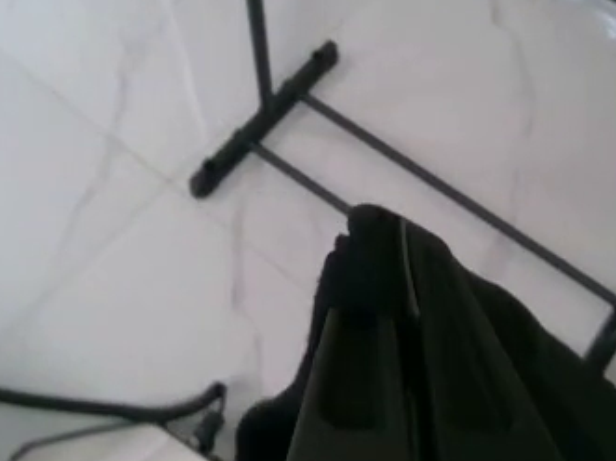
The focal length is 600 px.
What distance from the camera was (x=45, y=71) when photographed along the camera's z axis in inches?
47.84

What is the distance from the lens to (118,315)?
3.323 ft

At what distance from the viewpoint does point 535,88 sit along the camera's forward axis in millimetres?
1205

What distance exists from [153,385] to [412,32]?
860mm

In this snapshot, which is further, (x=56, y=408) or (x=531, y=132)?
(x=531, y=132)

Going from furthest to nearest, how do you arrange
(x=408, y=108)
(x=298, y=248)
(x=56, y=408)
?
(x=408, y=108) > (x=298, y=248) > (x=56, y=408)

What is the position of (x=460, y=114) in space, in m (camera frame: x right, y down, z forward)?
(0.300, -0.227, 1.180)

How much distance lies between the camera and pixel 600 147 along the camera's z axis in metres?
1.149

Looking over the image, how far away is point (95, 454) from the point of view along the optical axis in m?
0.684

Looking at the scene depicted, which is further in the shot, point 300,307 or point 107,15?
point 107,15

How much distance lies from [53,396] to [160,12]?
0.790 m

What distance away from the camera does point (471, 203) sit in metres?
1.093

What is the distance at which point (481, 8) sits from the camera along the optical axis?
1.287m

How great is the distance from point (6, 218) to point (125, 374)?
14.21 inches

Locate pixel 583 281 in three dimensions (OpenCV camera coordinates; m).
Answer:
(0.483, 0.090, 1.026)

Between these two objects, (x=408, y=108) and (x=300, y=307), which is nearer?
(x=300, y=307)

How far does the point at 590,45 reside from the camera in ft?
4.089

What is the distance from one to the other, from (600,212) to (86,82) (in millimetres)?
1010

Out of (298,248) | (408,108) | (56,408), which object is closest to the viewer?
(56,408)

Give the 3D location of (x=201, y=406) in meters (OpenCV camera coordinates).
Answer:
(-0.163, 0.273, 0.928)

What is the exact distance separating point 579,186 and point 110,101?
907 mm

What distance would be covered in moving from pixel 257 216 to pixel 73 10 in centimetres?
61.0

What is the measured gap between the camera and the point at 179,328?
39.53 inches
